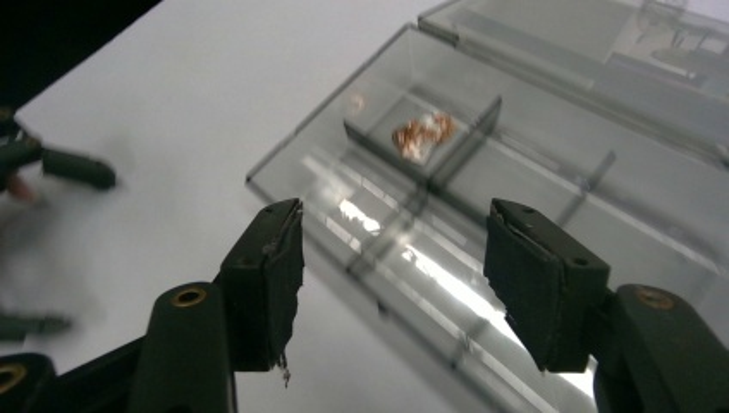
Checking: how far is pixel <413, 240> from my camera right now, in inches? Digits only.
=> 7.7
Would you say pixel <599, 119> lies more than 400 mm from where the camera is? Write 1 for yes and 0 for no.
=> 0
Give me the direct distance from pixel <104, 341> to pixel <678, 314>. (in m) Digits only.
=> 0.253
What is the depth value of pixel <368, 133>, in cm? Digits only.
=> 22.5
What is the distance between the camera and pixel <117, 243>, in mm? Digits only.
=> 236
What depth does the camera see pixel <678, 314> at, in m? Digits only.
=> 0.061
